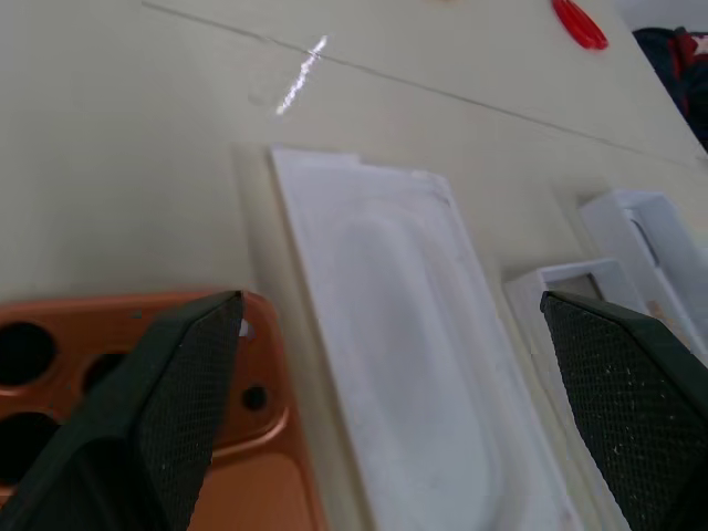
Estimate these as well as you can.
Length of the straight line joining pixel (x=355, y=247) and pixel (x=537, y=440)?
[A] 6.0 centimetres
[B] 3.0 centimetres
[C] 23.2 centimetres
[D] 11.8 centimetres
Answer: D
Which is further into the scene, pixel (x=425, y=466) or pixel (x=355, y=247)?
[A] pixel (x=425, y=466)
[B] pixel (x=355, y=247)
Answer: B
Quick one: depth of pixel (x=479, y=324)?
[A] 20.1 centimetres
[B] 9.4 centimetres
Answer: A
Estimate depth: pixel (x=537, y=440).
[A] 10.1 centimetres
[B] 19.1 centimetres
[C] 5.4 centimetres
Answer: B
How much extra depth does pixel (x=395, y=435) have over pixel (x=635, y=448)?
[A] 8.7 centimetres
[B] 3.9 centimetres
Answer: A
